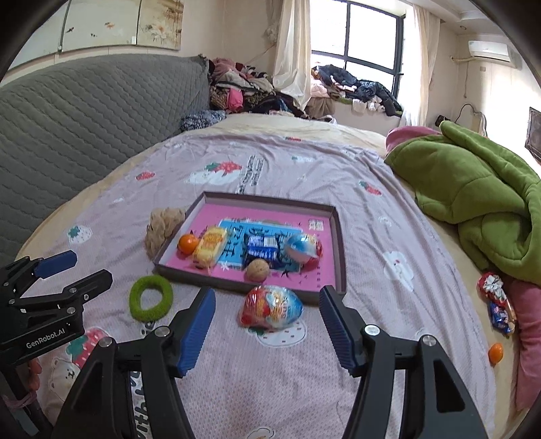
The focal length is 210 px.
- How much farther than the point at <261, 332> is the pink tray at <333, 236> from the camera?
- ~0.144 metres
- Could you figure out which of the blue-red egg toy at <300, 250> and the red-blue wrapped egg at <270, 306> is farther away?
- The blue-red egg toy
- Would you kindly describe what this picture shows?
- Two black robot grippers reach over a bed in a bright room, where small objects lie on and around a shallow tray, with bedding and piles of clothes nearby.
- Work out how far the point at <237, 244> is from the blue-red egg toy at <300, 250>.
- ~0.124 metres
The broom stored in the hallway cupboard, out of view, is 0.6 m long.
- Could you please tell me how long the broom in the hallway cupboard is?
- The broom is 0.6 m long.
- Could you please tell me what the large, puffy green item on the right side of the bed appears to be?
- It appears to be a bunched-up green blanket or quilt.
